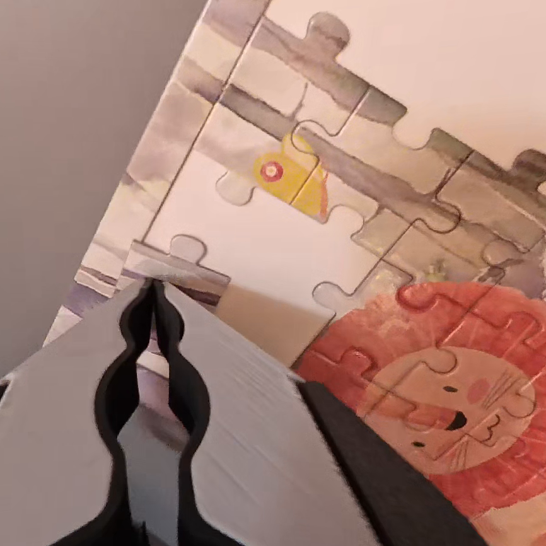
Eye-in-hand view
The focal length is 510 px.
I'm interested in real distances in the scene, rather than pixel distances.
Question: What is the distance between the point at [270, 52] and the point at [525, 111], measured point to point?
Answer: 0.064 m.

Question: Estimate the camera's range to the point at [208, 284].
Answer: 0.155 m.

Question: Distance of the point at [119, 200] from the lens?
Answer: 0.143 m.

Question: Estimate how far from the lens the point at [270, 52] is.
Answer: 0.135 m.

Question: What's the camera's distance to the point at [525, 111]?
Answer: 0.147 m.

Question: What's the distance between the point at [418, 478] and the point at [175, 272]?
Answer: 0.094 m.

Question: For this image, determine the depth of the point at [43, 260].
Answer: 0.147 m.

